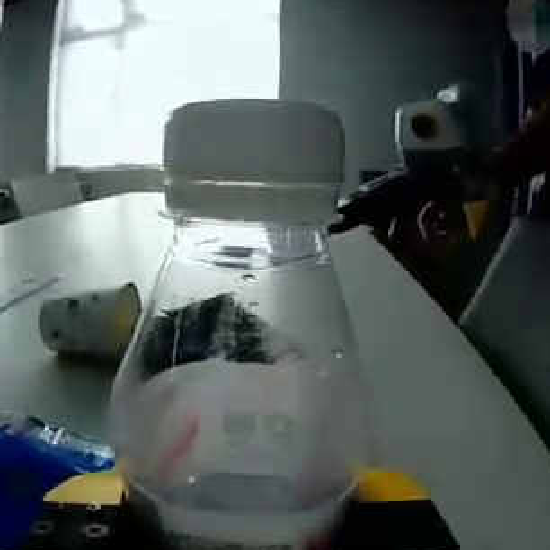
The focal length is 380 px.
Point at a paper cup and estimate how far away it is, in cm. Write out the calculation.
Position in the image: (88, 322)
Opposite edges: (85, 291), (98, 358)
Size in pixels = √((98 − 85)² + (358 − 291)²) = 68 px
Physical size ≈ 5.7 cm
Distance = focal length × physical size / size in pixels = 380 × 5.7 / 68 = 31.9 cm
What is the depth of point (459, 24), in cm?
156.2
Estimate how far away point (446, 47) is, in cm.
166.3
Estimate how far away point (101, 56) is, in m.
2.281
